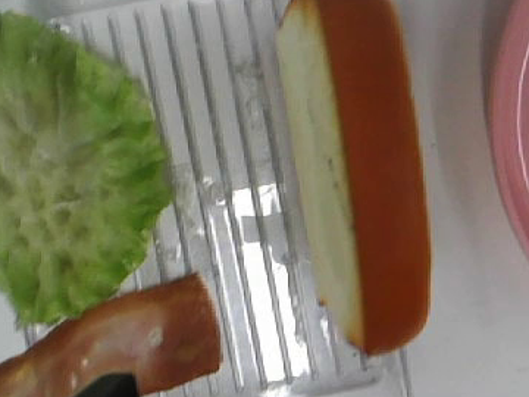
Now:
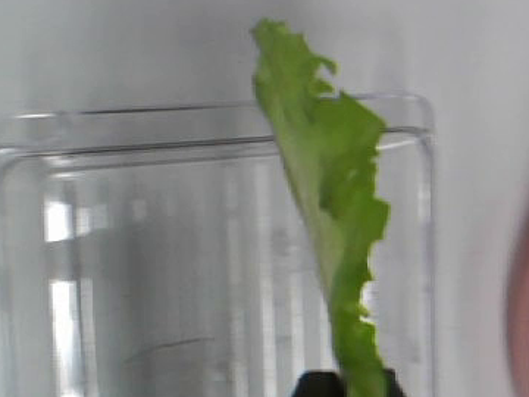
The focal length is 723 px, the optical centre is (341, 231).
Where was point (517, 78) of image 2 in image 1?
out of view
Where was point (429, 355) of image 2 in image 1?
hidden
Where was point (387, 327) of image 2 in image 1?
hidden
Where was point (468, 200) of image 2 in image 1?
[431, 10]
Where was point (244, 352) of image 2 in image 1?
[231, 174]
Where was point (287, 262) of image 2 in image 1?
[259, 88]
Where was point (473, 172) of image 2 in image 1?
out of view
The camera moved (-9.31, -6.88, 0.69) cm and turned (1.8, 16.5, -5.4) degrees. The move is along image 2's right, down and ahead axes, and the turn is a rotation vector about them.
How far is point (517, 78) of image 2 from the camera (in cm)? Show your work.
Match in image 1: out of view, so can't triangulate
Estimated depth ≈ 29.3 cm
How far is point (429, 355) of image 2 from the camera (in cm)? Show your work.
Match in image 1: hidden, so can't triangulate
Estimated depth ≈ 29.6 cm
